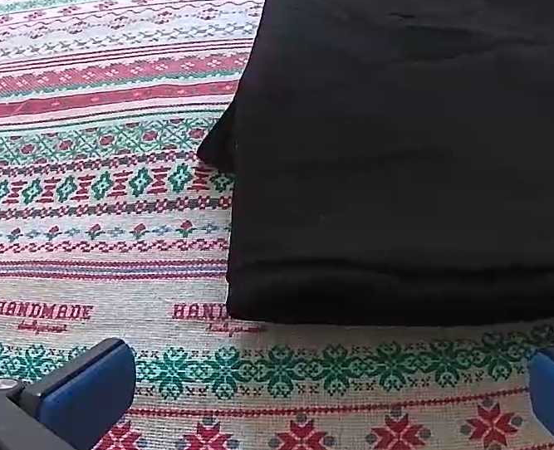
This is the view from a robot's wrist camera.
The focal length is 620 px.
I want the one farther from the camera, the patterned blanket at [20, 169] or the point at [502, 129].
the patterned blanket

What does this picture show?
It shows folded black fabric resting on a colorful patterned cloth, with a gripper's blue fingertips at the edges.

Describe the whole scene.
A piece of folded black fabric lies on a light cloth covered in rows of red, green and blue patterns. Red lettering reading "HANDMADE" is woven or printed on the cloth. Blue-tipped gripper fingers show at the lower left and right edges.

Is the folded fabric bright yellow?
No, it's black.

Range to the spot at [301, 361]? Round it.
0.19 metres

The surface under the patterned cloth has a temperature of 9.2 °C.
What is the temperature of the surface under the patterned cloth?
The surface under the patterned cloth is at 9.2 °C.

From where this photo was taken, how far away is the spot at [107, 18]? Round it.
0.38 metres

